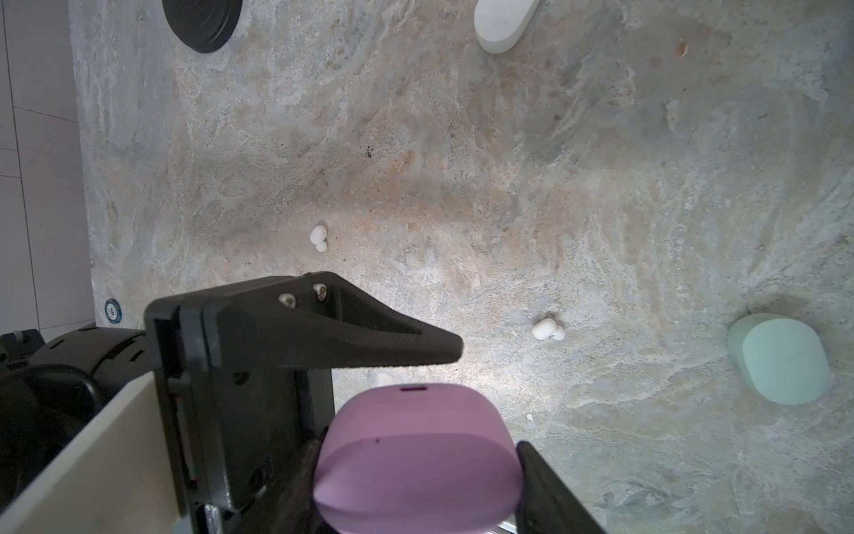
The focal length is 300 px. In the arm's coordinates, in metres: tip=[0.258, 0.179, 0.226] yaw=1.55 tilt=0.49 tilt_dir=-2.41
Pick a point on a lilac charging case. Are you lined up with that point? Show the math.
Lilac charging case: pixel (416, 443)
Going straight down, the gripper lands at: (415, 454)
Gap right in the image ≈ 0.006 m
Gap up in the image ≈ 0.014 m
Image right, in the arm's axes = (cos(yaw), sin(yaw)) = (cos(1.55), sin(1.55)) = (0.021, 1.000)
Image up, in the arm's axes = (-sin(yaw), cos(yaw)) = (-1.000, 0.021)
Move = gap right × image right + gap up × image up = 0.006 × (0.021, 1.000) + 0.014 × (-1.000, 0.021) = (-0.014, 0.006) m
New position = tip + move = (0.258, 0.179) + (-0.014, 0.006) = (0.244, 0.185) m
Length of the move = √((-0.014)² + 0.006²) = 0.015 m
Lined up (within 0.02 m)? 0.015 < 0.02, so yes
